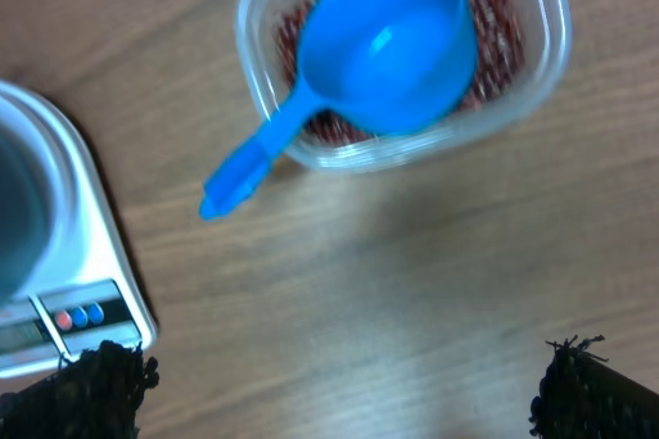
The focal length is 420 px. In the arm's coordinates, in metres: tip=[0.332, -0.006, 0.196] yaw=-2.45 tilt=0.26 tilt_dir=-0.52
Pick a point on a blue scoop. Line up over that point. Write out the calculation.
Blue scoop: pixel (364, 46)
Spot straight below the gripper: (375, 214)
Gap right in the picture ≈ -0.006 m
Gap up in the picture ≈ 0.100 m
Picture right, in the arm's axes = (cos(yaw), sin(yaw)) = (cos(-2.45), sin(-2.45)) = (-0.770, -0.638)
Picture up, in the arm's axes = (-sin(yaw), cos(yaw)) = (0.638, -0.770)
Move = gap right × picture right + gap up × picture up = -0.006 × (-0.770, -0.638) + 0.100 × (0.638, -0.770) = (0.068, -0.073) m
Goal = tip + move = (0.332, -0.006) + (0.068, -0.073) = (0.400, -0.079) m
Distance to move = √(0.068² + (-0.073)²) = 0.100 m
Lined up to begin with (within 0.02 m)? 0.100 ≥ 0.02, so no
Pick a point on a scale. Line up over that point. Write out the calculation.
Scale: pixel (75, 308)
Spot straight below the gripper: (375, 214)
Gap right in the picture ≈ -0.226 m
Gap up in the picture ≈ -0.077 m
Picture right, in the arm's axes = (cos(yaw), sin(yaw)) = (cos(-2.45), sin(-2.45)) = (-0.770, -0.638)
Picture up, in the arm's axes = (-sin(yaw), cos(yaw)) = (0.638, -0.770)
Move = gap right × picture right + gap up × picture up = -0.226 × (-0.770, -0.638) + (-0.077) × (0.638, -0.770) = (0.125, 0.203) m
Goal = tip + move = (0.332, -0.006) + (0.125, 0.203) = (0.457, 0.197) m
Distance to move = √(0.125² + 0.203²) = 0.238 m
Lined up to begin with (within 0.02 m)? 0.238 ≥ 0.02, so no
